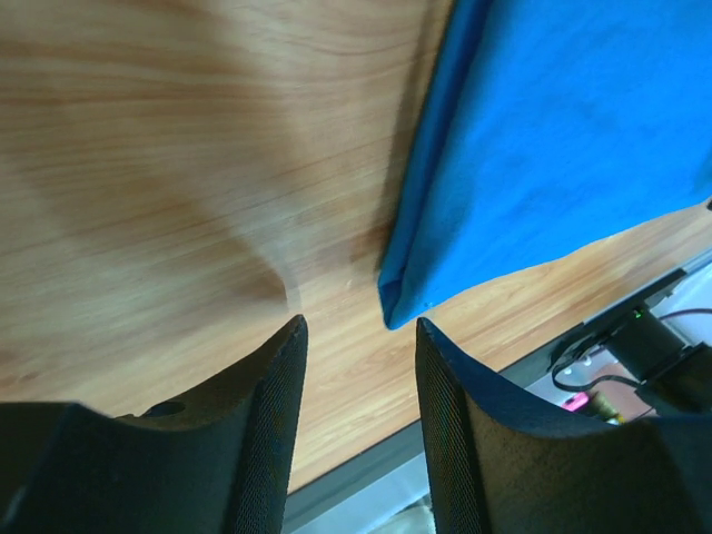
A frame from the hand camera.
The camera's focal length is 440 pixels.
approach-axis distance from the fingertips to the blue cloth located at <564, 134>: 0.043 m
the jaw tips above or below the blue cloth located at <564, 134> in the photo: below
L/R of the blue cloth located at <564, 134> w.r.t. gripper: right
